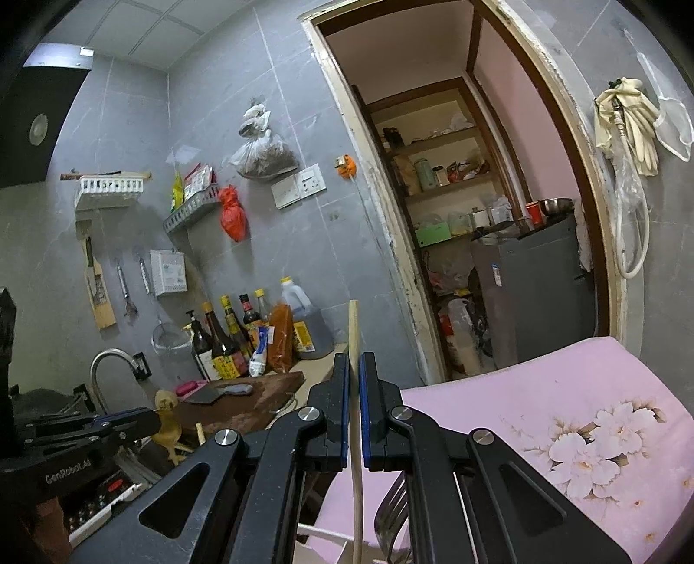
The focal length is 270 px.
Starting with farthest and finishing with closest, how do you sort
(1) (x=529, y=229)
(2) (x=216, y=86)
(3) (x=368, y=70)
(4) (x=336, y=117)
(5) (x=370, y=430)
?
1. (3) (x=368, y=70)
2. (1) (x=529, y=229)
3. (2) (x=216, y=86)
4. (4) (x=336, y=117)
5. (5) (x=370, y=430)

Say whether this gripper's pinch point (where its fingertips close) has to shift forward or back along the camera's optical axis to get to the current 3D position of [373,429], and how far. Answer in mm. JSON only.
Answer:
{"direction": "back", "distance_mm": 52}

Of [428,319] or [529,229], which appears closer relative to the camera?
[428,319]

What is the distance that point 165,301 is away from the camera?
777 mm

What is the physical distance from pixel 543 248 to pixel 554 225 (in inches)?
4.79

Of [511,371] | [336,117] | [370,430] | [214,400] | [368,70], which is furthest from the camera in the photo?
[368,70]

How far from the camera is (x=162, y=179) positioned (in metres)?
0.832

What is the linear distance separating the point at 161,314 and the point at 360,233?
721 mm

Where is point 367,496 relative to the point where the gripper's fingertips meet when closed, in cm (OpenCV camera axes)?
(2.1, 20.4, 11.8)

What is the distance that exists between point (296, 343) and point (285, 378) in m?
0.166

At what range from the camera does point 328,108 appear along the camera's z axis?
26.75 inches

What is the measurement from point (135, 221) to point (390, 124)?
75.88 inches

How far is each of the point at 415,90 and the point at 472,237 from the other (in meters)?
1.242

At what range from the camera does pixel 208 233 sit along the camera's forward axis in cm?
90.0

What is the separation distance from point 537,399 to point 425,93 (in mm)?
2152

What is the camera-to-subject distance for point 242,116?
0.753m

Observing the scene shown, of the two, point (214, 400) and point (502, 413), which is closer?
point (502, 413)

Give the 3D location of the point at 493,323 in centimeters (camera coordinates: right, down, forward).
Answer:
(81.7, 17.3, 134.0)

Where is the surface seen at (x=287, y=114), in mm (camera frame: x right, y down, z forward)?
(-199, -579, 712)

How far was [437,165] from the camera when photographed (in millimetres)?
1827

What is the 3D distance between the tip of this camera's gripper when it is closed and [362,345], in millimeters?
702

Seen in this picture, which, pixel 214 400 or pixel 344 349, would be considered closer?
pixel 214 400

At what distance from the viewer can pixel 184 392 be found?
2.312 feet

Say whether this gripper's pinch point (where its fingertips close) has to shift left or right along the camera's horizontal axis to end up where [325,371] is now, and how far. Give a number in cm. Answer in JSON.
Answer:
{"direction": "left", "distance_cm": 5.9}

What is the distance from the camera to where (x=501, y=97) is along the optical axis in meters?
1.116

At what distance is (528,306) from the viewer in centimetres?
96.3

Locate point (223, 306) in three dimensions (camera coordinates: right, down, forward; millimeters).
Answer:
(-451, 50, 885)
